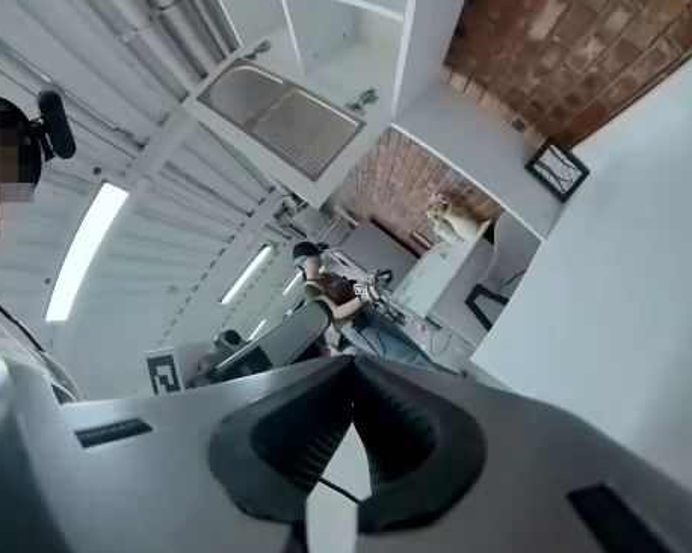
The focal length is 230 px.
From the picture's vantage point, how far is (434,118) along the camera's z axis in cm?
48.5

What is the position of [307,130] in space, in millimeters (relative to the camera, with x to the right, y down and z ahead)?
(-103, -371, 510)

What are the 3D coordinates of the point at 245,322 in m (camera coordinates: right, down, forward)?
(-1.980, 0.939, 4.344)

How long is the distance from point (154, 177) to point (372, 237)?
2.229m

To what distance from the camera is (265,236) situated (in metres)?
3.822

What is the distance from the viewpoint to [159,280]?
2411mm

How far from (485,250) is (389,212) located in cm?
120.1

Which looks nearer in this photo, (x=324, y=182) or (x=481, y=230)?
(x=324, y=182)

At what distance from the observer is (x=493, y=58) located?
368 millimetres

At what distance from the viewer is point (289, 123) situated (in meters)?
0.514

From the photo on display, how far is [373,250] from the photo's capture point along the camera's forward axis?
8.647 ft

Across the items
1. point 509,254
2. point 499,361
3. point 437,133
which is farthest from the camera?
point 509,254

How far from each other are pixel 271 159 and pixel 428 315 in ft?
3.047

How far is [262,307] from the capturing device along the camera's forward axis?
4.336 metres

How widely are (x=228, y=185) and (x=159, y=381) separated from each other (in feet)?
9.053

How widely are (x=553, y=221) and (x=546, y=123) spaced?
0.963 ft

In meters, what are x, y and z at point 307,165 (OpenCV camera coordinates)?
(-0.096, -0.269, 0.511)

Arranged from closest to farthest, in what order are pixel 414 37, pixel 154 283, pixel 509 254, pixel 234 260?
pixel 414 37
pixel 509 254
pixel 154 283
pixel 234 260

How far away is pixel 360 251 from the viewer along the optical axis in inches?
104.50

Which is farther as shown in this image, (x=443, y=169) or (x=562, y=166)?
(x=443, y=169)

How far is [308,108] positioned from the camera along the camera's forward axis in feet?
1.669

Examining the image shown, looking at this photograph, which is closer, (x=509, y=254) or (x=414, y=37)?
(x=414, y=37)

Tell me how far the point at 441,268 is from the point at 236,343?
1254mm
